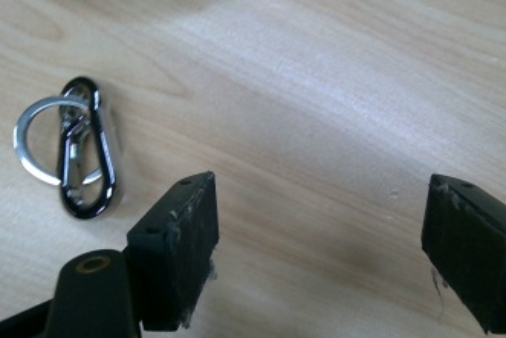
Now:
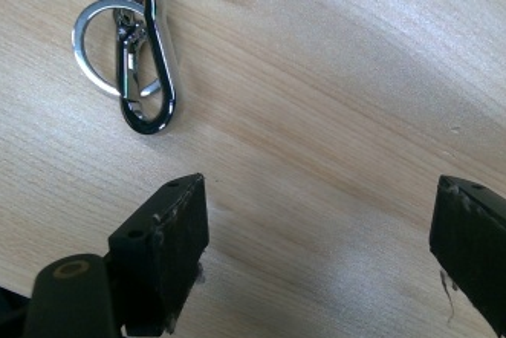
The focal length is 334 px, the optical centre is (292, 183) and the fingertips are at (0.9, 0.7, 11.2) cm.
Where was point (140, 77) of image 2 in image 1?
[83, 166]
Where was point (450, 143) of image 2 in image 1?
[391, 207]
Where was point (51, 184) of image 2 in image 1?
out of view
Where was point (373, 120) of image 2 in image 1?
[316, 191]
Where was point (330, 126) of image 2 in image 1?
[275, 200]
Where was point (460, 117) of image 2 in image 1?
[397, 182]
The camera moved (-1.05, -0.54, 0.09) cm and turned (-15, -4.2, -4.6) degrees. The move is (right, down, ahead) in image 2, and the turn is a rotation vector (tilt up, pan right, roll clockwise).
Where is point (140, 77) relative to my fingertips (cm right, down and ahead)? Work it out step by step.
Same point in image 1: (83, 166)
Lens distortion: small
Without the rotation = (83, 166) rotated by (15, 4.2, 4.6) degrees = (111, 61)
Disparity in x = 111 − 140 = -29 px
Pixels from centre = 111 − 292 = -181 px
Depth = (focal length × move right − pixels from centre × move ahead) / disparity = (334 × (-1.05) − (-181) × 0.09) / (-29) = (-350.7 − (-16.29)) / (-29) = -334.41 / (-29) = 11.5 cm
Right of the camera = (x − centre x) × depth / focal length = (140 − 292) × 11.5 / 334 = -5.2 cm
Down from the camera = (y − centre y) × depth / focal length = (77 − 183) × 11.5 / 334 = -3.6 cm
From the fingertips = (right, down, depth) − fingertips = (-5.2, -3.6, 11.5) − (0.9, 0.7, 11.2) = (-6.1, -4.3, 0.3) cm
Would closing now pinch that exact spot? no
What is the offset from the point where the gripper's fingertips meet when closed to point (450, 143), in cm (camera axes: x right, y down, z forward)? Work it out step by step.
Same point in image 1: (391, 207)
Lens distortion: small
Without the rotation = (391, 207) rotated by (15, 4.2, 4.6) degrees = (421, 128)
Disparity in x = 421 − 450 = -29 px
Pixels from centre = 421 − 292 = 129 px
Depth = (focal length × move right − pixels from centre × move ahead) / disparity = (334 × (-1.05) − 129 × 0.09) / (-29) = (-350.7 − 11.61) / (-29) = -362.31 / (-29) = 12.5 cm
Right of the camera = (x − centre x) × depth / focal length = (450 − 292) × 12.5 / 334 = 5.9 cm
Down from the camera = (y − centre y) × depth / focal length = (143 − 183) × 12.5 / 334 = -1.5 cm
From the fingertips = (right, down, depth) − fingertips = (5.9, -1.5, 12.5) − (0.9, 0.7, 11.2) = (5.0, -2.2, 1.3) cm
Would closing now pinch that exact spot? no
